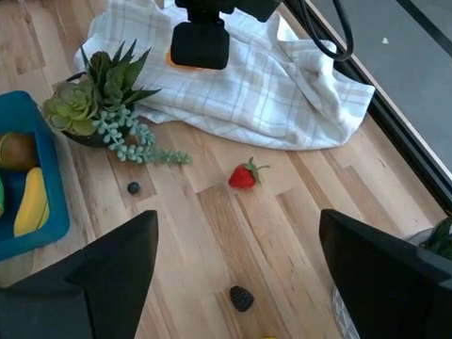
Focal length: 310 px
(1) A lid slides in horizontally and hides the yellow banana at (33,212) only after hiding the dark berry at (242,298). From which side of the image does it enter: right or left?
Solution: Right
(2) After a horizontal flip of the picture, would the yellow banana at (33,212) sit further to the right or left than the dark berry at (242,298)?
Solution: Right
